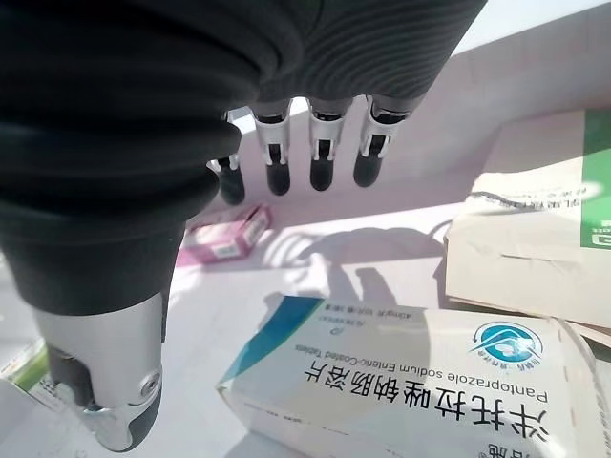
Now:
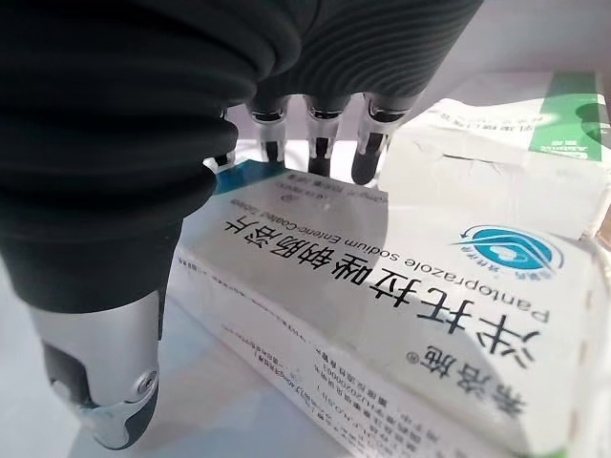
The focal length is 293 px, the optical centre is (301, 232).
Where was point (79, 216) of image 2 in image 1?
on the gripper
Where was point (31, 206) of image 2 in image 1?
on the gripper
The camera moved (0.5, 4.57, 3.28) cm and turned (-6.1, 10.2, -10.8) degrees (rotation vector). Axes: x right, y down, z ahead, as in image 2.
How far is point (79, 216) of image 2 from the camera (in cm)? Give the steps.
In image 1: it moves with the camera, so can't triangulate
Depth by eye ≈ 3.8 cm
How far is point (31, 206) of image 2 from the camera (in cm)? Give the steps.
In image 1: it moves with the camera, so can't triangulate
Depth by eye ≈ 3.6 cm
